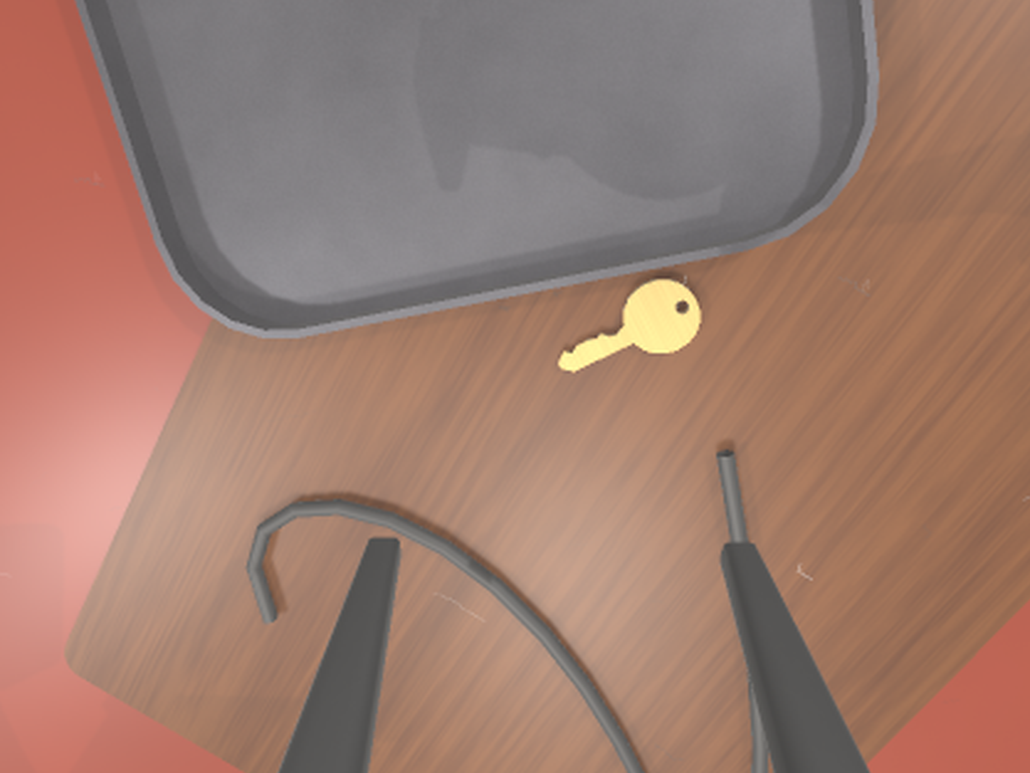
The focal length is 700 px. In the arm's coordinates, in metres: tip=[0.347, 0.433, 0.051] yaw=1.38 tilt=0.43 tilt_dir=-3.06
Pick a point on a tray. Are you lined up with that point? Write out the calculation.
Tray: pixel (463, 18)
Going straight down, the gripper lands at: (577, 407)
Error right in the image ≈ -0.034 m
Error up in the image ≈ 0.108 m
Image right, in the arm's axes = (cos(yaw), sin(yaw)) = (cos(1.38), sin(1.38)) = (0.190, 0.982)
Image up, in the arm's axes = (-sin(yaw), cos(yaw)) = (-0.982, 0.190)
Move = error right × image right + error up × image up = -0.034 × (0.190, 0.982) + 0.108 × (-0.982, 0.190) = (-0.113, -0.013) m
Target = tip + move = (0.347, 0.433) + (-0.113, -0.013) = (0.234, 0.420) m
Length of the move = √((-0.113)² + (-0.013)²) = 0.114 m
Lined up (within 0.02 m)? 0.114 ≥ 0.02, so no
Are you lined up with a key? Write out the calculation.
Key: pixel (643, 324)
Going straight down, the gripper lands at: (577, 407)
Error right in the image ≈ 0.018 m
Error up in the image ≈ 0.028 m
Image right, in the arm's axes = (cos(yaw), sin(yaw)) = (cos(1.38), sin(1.38)) = (0.190, 0.982)
Image up, in the arm's axes = (-sin(yaw), cos(yaw)) = (-0.982, 0.190)
Move = error right × image right + error up × image up = 0.018 × (0.190, 0.982) + 0.028 × (-0.982, 0.190) = (-0.024, 0.023) m
Target = tip + move = (0.347, 0.433) + (-0.024, 0.023) = (0.323, 0.456) m
Length of the move = √((-0.024)² + 0.023²) = 0.033 m
Lined up (within 0.02 m)? 0.033 ≥ 0.02, so no
